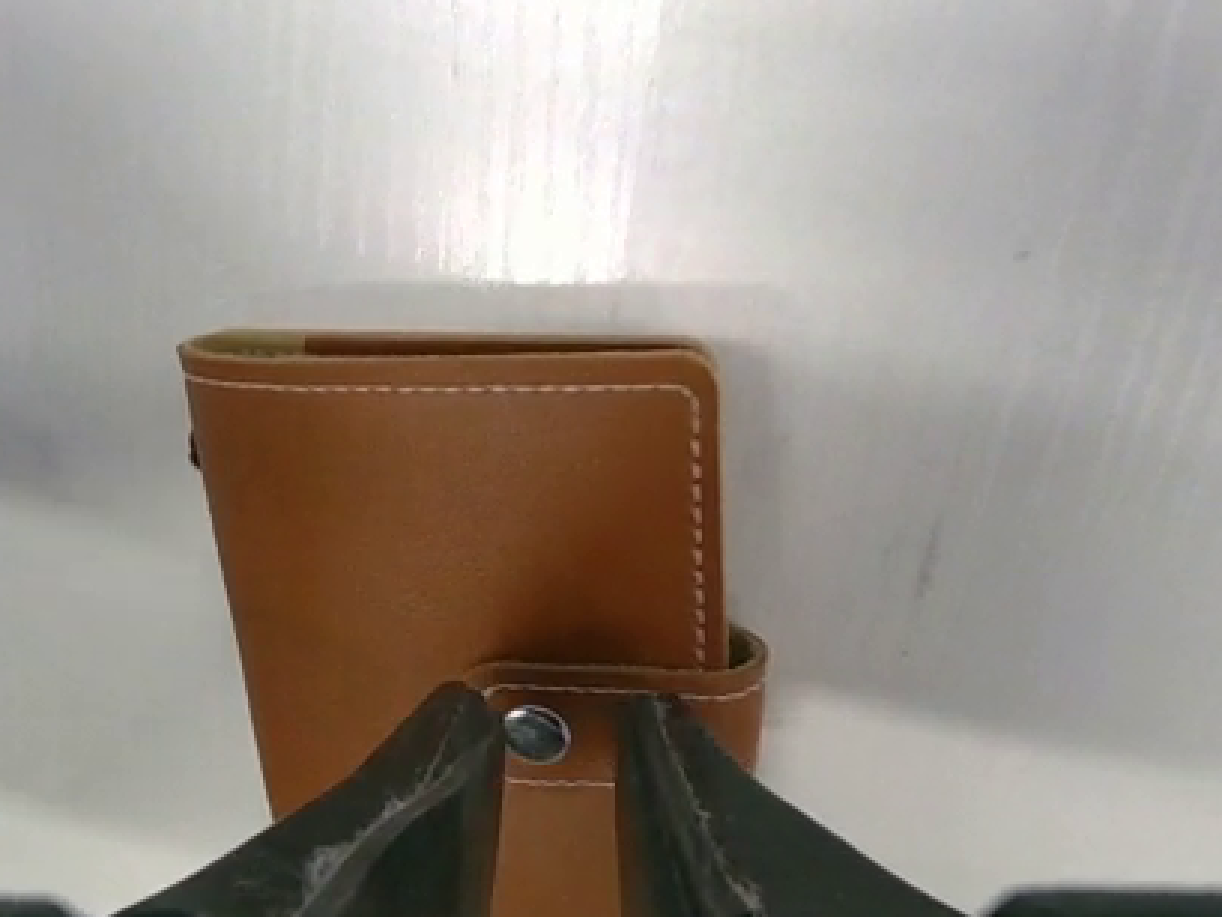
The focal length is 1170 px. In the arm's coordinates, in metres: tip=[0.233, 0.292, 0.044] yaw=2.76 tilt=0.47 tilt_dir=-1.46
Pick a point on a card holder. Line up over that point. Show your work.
Card holder: pixel (485, 512)
Where the gripper would land: (595, 643)
Gap right in the picture ≈ -0.015 m
Gap up in the picture ≈ 0.020 m
Picture right, in the arm's axes = (cos(yaw), sin(yaw)) = (cos(2.76), sin(2.76)) = (-0.928, 0.372)
Picture up, in the arm's axes = (-sin(yaw), cos(yaw)) = (-0.372, -0.928)
Move = gap right × picture right + gap up × picture up = -0.015 × (-0.928, 0.372) + 0.020 × (-0.372, -0.928) = (0.006, -0.024) m
Target = tip + move = (0.233, 0.292) + (0.006, -0.024) = (0.239, 0.268) m
Distance to move = √(0.006² + (-0.024)²) = 0.025 m
Lined up before the move (within 0.02 m)? 0.025 ≥ 0.02, so no
